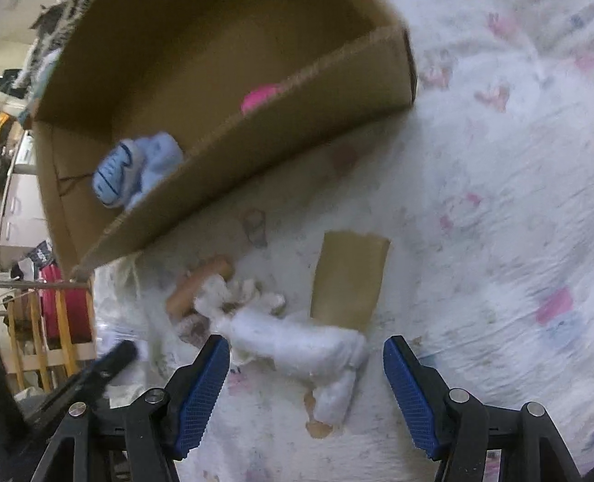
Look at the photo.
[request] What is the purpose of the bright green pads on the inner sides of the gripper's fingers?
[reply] The pads on the gripper's fingers are blue, not green, and they probably help it to grip objects.
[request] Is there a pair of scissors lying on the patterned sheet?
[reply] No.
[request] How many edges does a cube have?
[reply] Twelve edges.
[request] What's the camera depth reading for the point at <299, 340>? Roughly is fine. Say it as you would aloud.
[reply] Eleven centimetres.
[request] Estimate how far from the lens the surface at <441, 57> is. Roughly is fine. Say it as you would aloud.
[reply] Thirteen centimetres.
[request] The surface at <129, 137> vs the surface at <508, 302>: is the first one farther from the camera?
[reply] Yes.
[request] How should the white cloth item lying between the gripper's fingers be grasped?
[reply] Gently, by a fold of the fabric.
